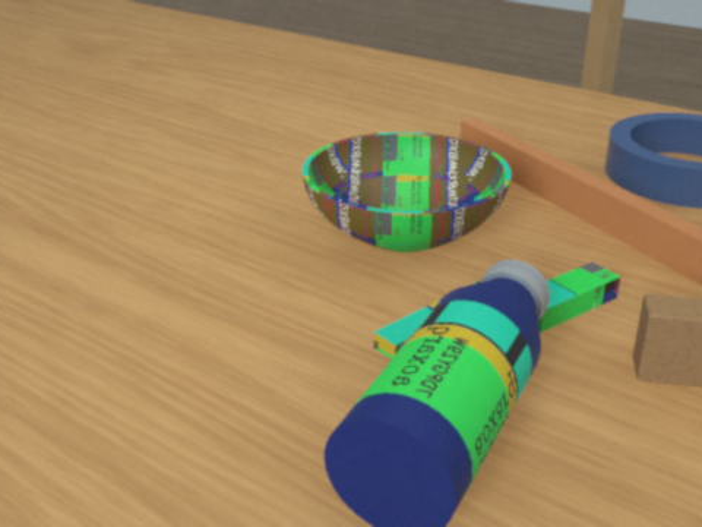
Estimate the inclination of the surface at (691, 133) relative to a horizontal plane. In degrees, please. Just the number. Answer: 90
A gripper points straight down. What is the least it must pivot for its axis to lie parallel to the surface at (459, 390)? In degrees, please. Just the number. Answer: 59
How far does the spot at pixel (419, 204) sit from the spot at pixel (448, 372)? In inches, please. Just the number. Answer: 8.5
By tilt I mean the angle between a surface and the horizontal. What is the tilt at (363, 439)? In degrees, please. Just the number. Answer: 90
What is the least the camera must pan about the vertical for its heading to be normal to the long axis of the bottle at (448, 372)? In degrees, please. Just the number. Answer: 63
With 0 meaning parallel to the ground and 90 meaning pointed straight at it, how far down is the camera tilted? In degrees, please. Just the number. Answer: 29
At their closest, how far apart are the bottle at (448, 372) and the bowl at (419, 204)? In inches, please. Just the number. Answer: 1.7
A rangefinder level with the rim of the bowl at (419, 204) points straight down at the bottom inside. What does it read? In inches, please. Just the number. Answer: 1.5
